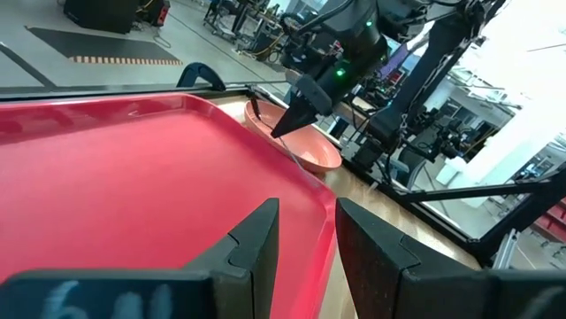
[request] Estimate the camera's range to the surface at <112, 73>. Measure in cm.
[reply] approximately 246 centimeters
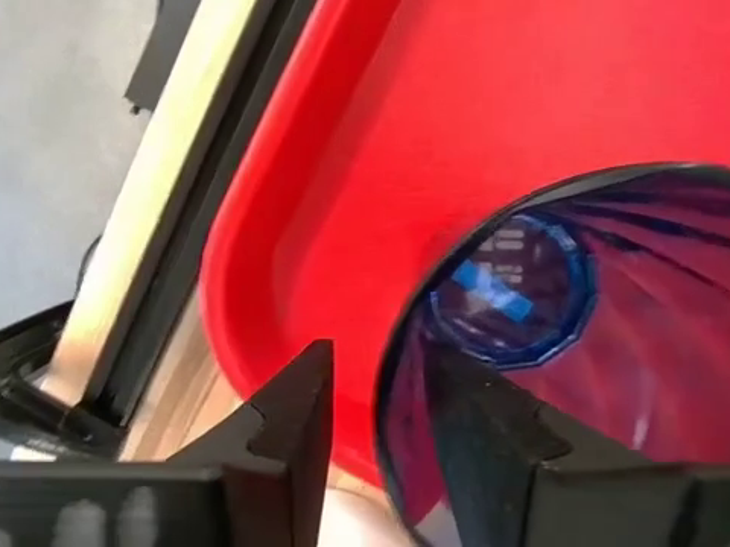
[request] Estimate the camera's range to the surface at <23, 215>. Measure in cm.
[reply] approximately 98 centimeters
